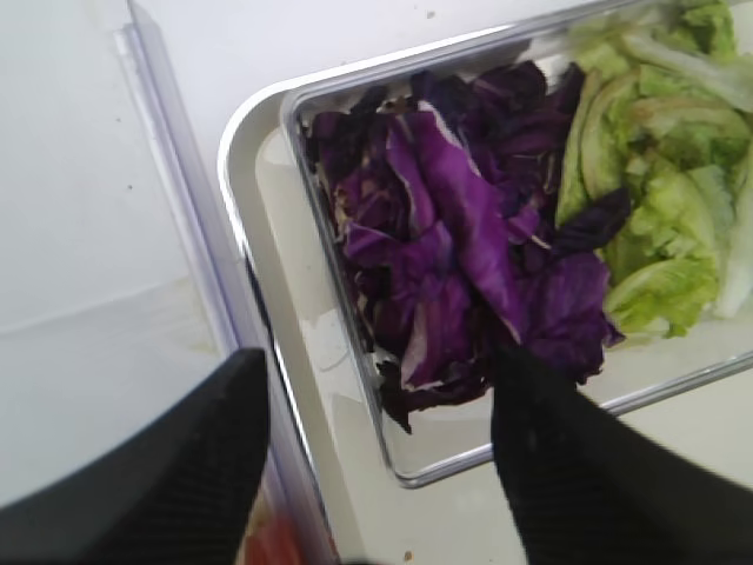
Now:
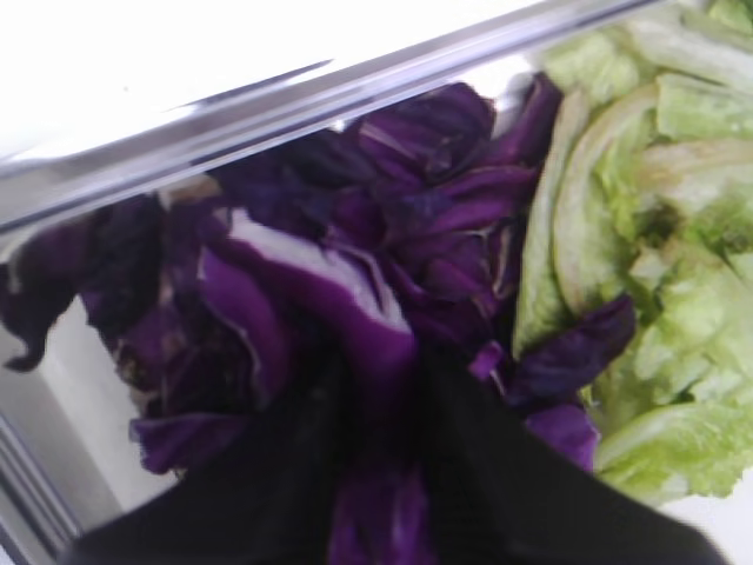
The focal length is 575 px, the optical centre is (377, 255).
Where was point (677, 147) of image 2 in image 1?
[651, 98]
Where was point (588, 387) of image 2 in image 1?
[601, 251]
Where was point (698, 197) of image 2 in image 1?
[664, 126]
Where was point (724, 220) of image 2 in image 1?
[681, 147]
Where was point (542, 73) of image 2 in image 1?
[574, 62]
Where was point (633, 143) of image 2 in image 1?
[626, 99]
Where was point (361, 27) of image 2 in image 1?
[473, 35]
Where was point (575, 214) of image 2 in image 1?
[594, 140]
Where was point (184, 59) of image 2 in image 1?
[376, 47]
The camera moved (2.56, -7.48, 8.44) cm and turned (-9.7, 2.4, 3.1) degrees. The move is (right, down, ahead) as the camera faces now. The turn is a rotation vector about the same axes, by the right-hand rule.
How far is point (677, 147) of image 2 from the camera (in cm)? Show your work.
In image 1: (651, 98)
Lens distortion: small
Without the rotation = (651, 98) rotated by (9.7, -2.4, -3.1) degrees = (627, -24)
Parallax in y = -24 - 147 = -171 px
Pixels from centre = -24 - 255 = -279 px
Depth = (focal length × move down - pixels from centre × move ahead) / parallax = (575 × (-7.48) - (-279) × 8.44) / (-171) = (-4301 - (-2354.76)) / (-171) = -1946.24 / (-171) = 11.4 cm
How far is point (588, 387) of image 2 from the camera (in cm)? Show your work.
In image 1: (601, 251)
Lens distortion: small
Without the rotation = (601, 251) rotated by (9.7, -2.4, -3.1) degrees = (574, 142)
Parallax in y = 142 - 387 = -245 px
Pixels from centre = 142 - 255 = -113 px
Depth = (focal length × move down - pixels from centre × move ahead) / parallax = (575 × (-7.48) - (-113) × 8.44) / (-245) = (-4301 - (-953.72)) / (-245) = -3347.28 / (-245) = 13.7 cm
